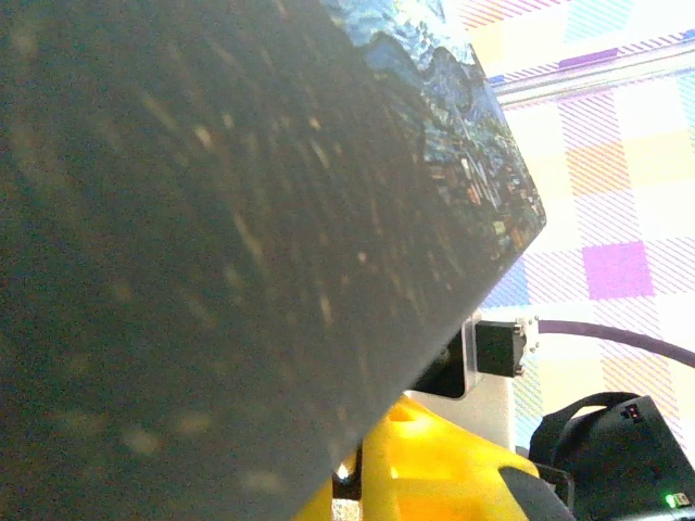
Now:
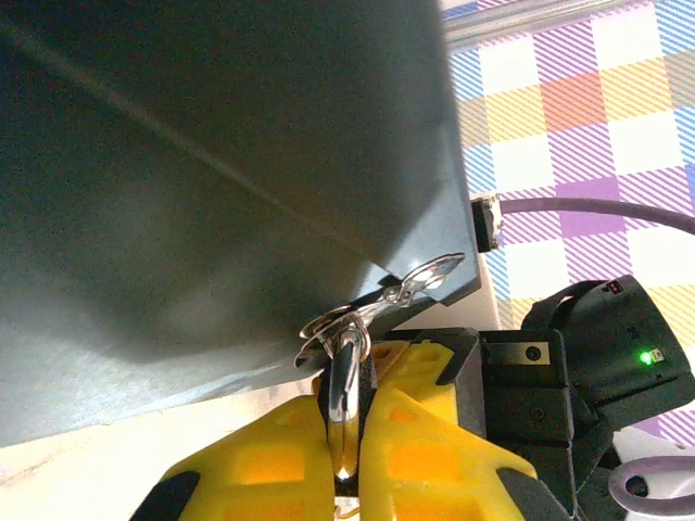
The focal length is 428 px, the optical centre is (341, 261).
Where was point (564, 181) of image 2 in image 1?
[591, 245]
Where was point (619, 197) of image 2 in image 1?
[645, 261]
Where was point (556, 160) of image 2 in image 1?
[583, 223]
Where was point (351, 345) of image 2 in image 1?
moved
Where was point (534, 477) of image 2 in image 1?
on the gripper
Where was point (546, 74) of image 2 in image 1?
[572, 142]
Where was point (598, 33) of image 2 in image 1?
[619, 104]
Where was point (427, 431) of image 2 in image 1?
moved
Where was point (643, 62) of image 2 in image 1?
[667, 133]
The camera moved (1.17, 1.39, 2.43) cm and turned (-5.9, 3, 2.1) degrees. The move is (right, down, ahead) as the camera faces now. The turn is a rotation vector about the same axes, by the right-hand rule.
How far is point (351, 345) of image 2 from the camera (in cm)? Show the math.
In image 1: it moved, so can't triangulate
Depth by eye ≈ 7.8 cm
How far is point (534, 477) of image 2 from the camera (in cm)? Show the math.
In image 1: it moves with the camera, so can't triangulate
Depth by eye ≈ 6.1 cm
